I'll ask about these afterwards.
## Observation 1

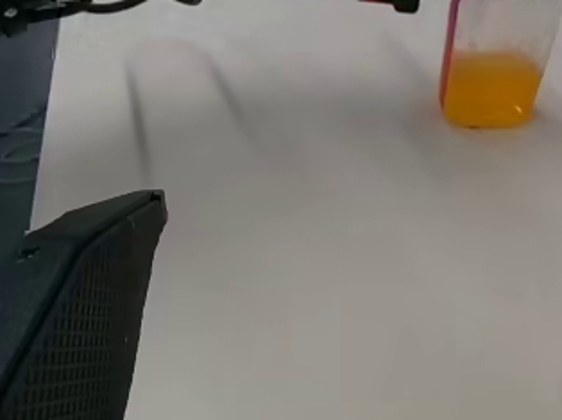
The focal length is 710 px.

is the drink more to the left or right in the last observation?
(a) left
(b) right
(b) right
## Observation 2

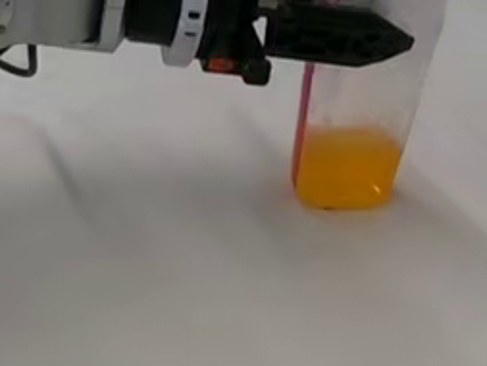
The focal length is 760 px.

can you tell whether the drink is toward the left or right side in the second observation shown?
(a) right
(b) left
(a) right
